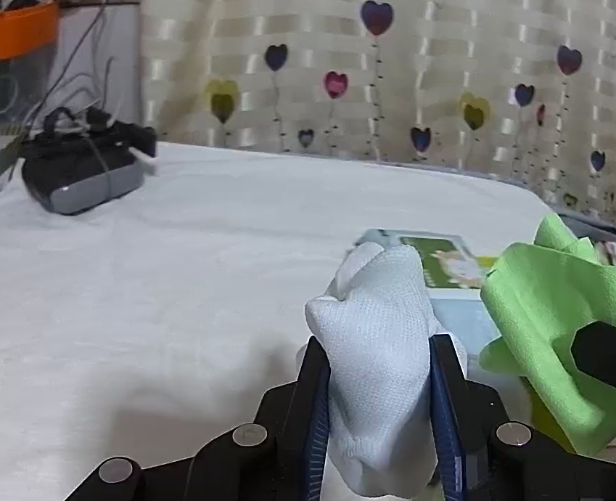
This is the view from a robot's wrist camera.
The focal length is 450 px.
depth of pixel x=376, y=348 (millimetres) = 97
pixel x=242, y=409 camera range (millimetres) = 281
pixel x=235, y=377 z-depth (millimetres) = 303
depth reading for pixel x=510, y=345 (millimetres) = 149
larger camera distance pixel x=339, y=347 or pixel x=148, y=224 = pixel x=148, y=224
